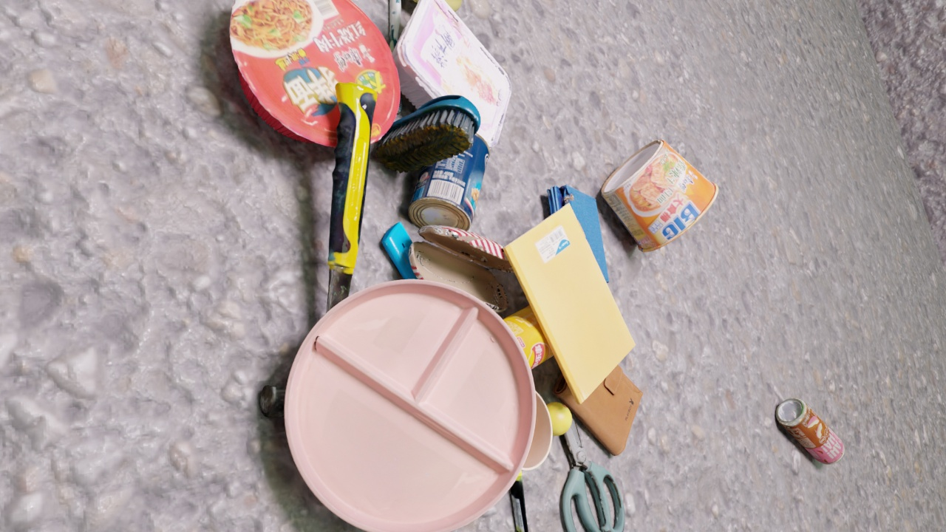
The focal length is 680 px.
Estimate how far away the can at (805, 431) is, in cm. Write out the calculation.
Edges: (780, 402), (838, 460)
True size across the line of sight ≈ 14.8 cm
Size in the image = √((838 − 780)² + (460 − 402)²) = 82 px
Distance = focal length × true size ÷ size in the image = 680 × 14.8 ÷ 82 = 122.7 cm
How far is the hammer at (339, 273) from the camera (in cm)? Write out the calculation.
Edges: (362, 85), (280, 416)
True size across the line of sight ≈ 33.1 cm
Size in the image = √((362 − 280)² + (416 − 85)²) = 341 px
Distance = focal length × true size ÷ size in the image = 680 × 33.1 ÷ 341 = 66.0 cm
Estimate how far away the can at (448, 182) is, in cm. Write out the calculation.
Edges: (476, 135), (453, 227)
True size across the line of sight ≈ 11.2 cm
Size in the image = √((476 − 453)² + (227 − 135)²) = 95 px
Distance = focal length × true size ÷ size in the image = 680 × 11.2 ÷ 95 = 80.2 cm
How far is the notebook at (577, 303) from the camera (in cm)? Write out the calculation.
Edges: (536, 224), (607, 376)
True size across the line of sight ≈ 20.2 cm
Size in the image = √((607 − 536)² + (376 − 224)²) = 168 px
Distance = focal length × true size ÷ size in the image = 680 × 20.2 ÷ 168 = 81.8 cm
